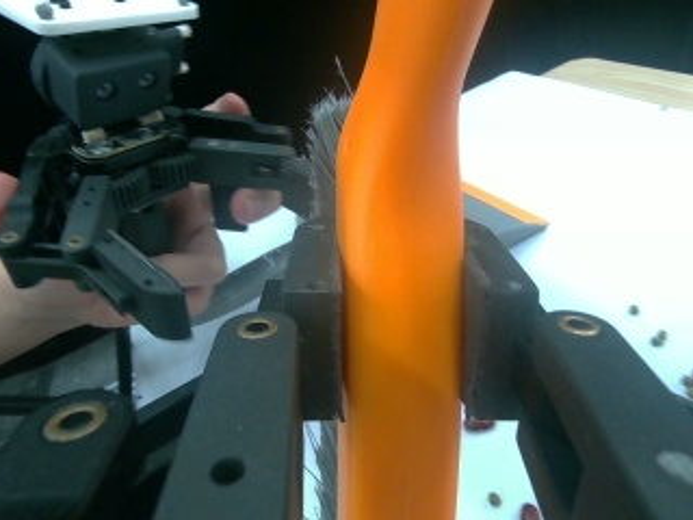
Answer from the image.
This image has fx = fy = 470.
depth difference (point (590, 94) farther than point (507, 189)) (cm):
8.3
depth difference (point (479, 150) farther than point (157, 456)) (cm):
37.7
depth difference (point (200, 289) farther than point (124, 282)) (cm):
9.4
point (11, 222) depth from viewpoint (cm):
17.6
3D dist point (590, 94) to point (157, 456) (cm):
52.1
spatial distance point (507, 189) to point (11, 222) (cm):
33.3
